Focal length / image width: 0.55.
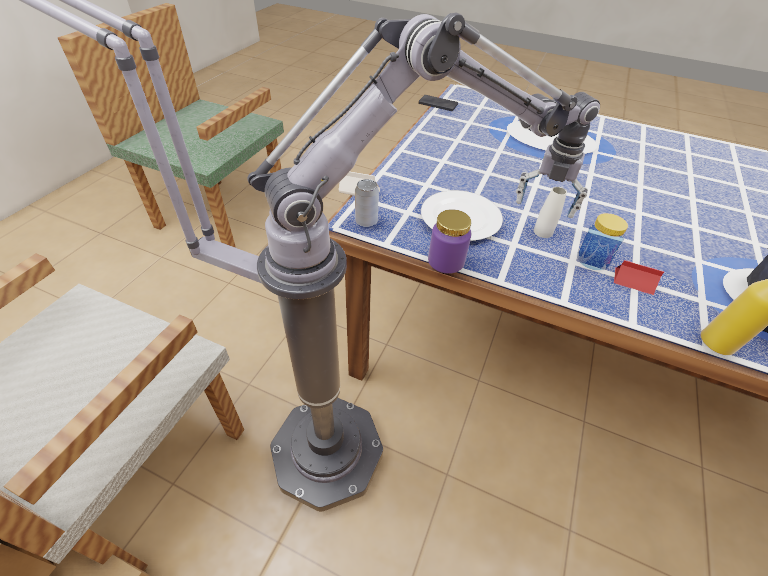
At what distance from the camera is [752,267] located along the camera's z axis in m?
1.09

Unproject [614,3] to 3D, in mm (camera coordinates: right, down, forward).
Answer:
(2325, -2870, 4348)

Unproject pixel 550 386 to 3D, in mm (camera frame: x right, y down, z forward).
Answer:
(654, 387, 1694)

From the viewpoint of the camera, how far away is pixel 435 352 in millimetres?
1782

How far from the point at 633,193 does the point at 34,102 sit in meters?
2.77

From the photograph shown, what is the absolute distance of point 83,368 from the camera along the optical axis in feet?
3.68

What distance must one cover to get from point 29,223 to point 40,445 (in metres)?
1.78

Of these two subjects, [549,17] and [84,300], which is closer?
[84,300]

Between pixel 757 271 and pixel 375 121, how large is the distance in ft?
3.22

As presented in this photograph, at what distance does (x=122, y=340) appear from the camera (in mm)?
1186

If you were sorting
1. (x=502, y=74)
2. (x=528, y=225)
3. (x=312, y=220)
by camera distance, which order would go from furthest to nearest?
1. (x=502, y=74)
2. (x=528, y=225)
3. (x=312, y=220)

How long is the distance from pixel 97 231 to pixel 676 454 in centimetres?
274.3

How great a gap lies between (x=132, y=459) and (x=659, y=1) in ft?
18.29

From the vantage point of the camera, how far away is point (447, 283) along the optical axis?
1.06m

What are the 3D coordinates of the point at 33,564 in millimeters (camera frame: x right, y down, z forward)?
(-754, 595, 927)

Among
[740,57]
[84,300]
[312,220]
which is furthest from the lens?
[740,57]

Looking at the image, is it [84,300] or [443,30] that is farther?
[84,300]

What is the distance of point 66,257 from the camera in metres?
2.07

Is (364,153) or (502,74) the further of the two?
(502,74)

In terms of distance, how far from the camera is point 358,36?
4.45 metres

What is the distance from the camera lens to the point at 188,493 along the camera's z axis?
4.499ft

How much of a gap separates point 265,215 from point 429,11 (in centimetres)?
413.2

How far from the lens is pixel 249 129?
202.8cm
